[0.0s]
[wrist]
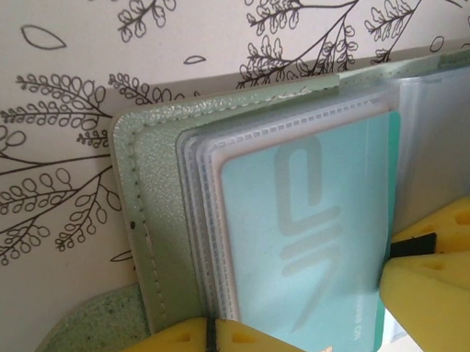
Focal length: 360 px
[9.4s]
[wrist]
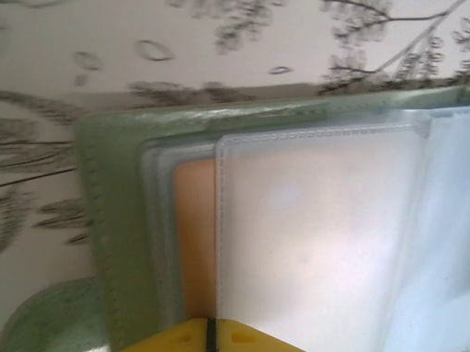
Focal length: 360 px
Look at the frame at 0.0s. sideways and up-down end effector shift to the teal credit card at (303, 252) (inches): 1 right, 1 up
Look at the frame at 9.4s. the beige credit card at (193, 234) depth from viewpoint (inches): 3
